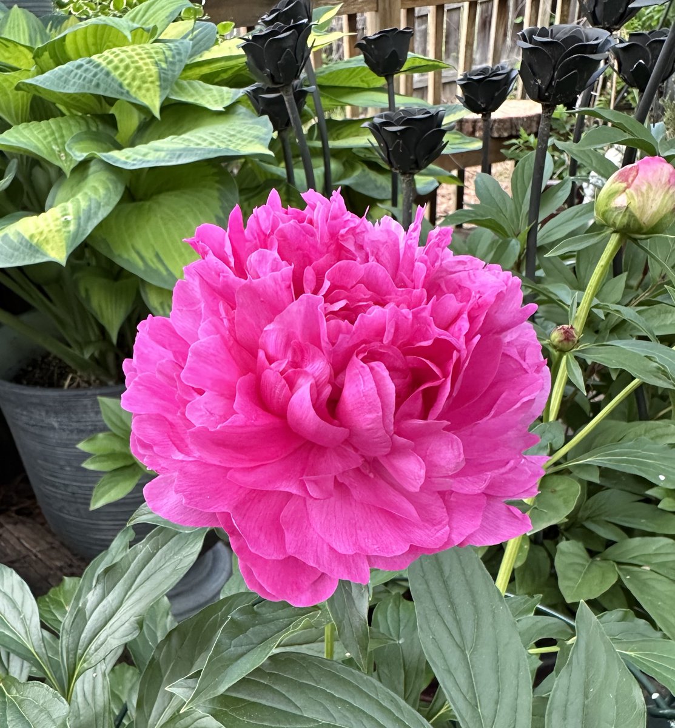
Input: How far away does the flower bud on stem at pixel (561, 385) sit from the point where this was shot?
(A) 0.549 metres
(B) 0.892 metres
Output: (A)
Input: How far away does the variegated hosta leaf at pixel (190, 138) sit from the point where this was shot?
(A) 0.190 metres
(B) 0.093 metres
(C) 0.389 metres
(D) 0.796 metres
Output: (D)
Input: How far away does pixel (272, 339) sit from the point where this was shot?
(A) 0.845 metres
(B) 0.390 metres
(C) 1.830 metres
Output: (B)
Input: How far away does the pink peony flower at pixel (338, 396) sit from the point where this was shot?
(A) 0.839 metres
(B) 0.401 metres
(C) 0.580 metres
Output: (B)
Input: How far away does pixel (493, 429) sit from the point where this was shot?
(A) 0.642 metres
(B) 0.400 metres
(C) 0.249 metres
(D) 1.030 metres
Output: (B)
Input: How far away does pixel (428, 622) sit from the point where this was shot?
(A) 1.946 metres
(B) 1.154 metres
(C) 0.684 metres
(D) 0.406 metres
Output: (D)
